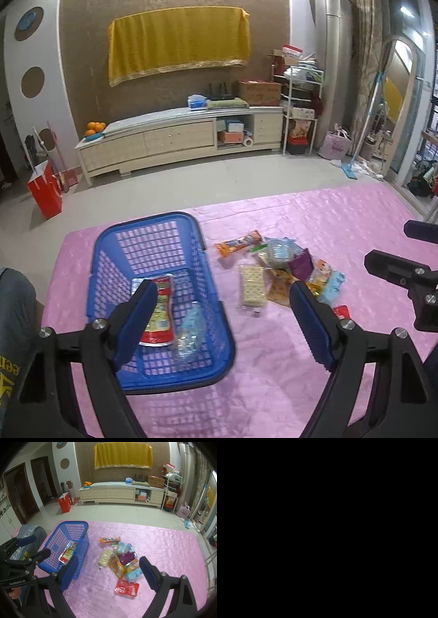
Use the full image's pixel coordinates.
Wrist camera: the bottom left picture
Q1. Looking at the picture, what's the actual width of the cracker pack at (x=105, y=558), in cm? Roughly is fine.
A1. Around 4 centimetres

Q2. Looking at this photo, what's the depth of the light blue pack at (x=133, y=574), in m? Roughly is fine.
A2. Around 0.28 metres

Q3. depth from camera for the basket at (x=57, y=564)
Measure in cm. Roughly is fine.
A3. Around 35 centimetres

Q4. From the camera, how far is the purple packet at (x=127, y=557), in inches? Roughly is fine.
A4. Around 13 inches

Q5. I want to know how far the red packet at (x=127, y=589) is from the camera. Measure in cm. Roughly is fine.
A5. Around 27 centimetres

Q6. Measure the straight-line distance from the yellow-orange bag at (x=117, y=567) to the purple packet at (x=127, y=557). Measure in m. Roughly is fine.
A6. Around 0.06 metres

